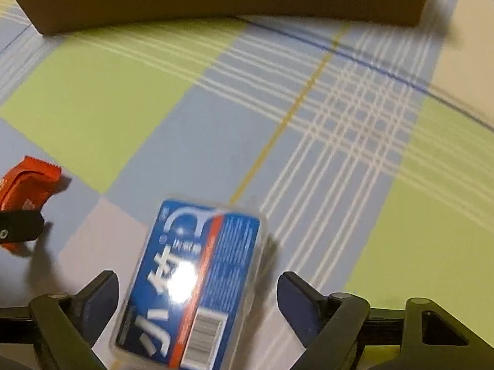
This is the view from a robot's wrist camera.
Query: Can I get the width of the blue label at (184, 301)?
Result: The real width of the blue label at (184, 301) is roughly 1.8 inches.
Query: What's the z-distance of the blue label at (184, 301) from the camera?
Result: From where the picture was taken, the blue label at (184, 301) is about 5.6 inches away.
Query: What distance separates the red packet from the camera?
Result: Seen from the camera, the red packet lies at a depth of 8.4 inches.
